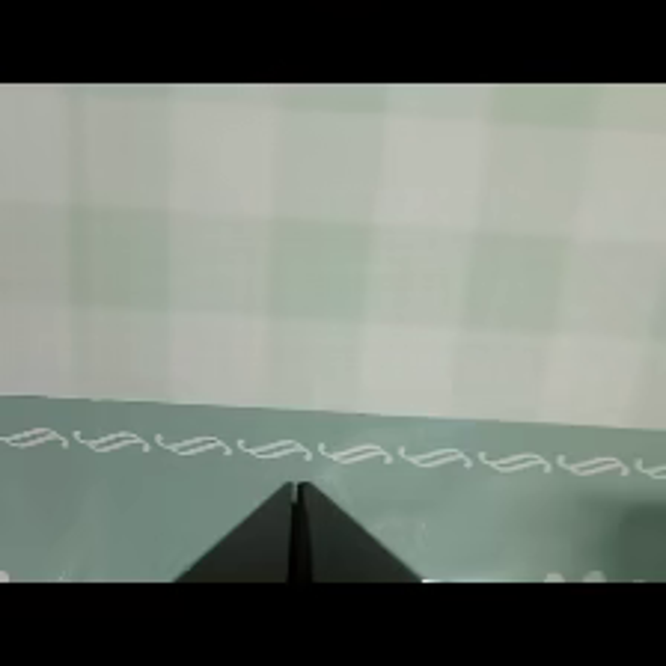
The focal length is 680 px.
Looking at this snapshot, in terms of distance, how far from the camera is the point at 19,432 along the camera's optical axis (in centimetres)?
31.5

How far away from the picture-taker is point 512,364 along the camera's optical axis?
308 mm

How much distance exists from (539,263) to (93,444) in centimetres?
21.6

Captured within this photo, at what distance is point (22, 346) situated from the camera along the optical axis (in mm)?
303

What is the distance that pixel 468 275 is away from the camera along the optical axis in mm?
295

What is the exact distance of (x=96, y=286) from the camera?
295 millimetres

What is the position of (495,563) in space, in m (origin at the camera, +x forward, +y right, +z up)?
(0.339, 0.102, -0.096)

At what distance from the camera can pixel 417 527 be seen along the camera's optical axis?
333 millimetres

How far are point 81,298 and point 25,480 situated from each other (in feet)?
0.306

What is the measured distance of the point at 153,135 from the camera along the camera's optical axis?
27.6 centimetres

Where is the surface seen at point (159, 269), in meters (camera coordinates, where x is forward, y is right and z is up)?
(0.294, -0.056, 0.044)

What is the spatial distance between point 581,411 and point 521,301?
61mm

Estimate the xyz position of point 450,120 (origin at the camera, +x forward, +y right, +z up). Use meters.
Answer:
(0.276, 0.065, 0.101)

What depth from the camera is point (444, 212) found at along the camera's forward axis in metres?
0.286

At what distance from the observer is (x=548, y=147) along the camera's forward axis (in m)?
0.281

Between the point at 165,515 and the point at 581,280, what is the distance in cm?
21.9

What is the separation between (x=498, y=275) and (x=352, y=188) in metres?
0.074

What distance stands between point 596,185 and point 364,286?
10.4 centimetres
